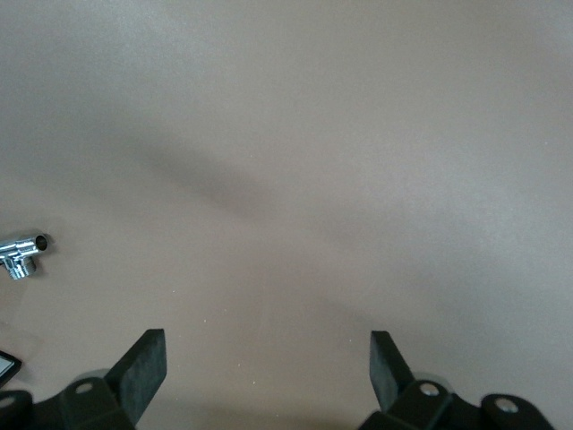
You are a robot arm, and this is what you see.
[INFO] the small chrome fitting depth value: 30.8 centimeters
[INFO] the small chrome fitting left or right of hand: left
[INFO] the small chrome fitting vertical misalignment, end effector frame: up 1.9 centimeters
